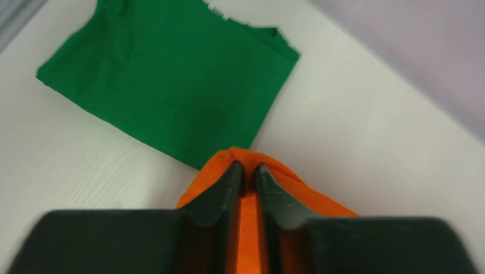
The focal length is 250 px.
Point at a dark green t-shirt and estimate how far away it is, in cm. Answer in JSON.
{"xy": [172, 80], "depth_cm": 30.5}
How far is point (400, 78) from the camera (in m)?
0.416
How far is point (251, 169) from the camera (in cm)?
14.3
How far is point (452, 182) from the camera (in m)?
0.426
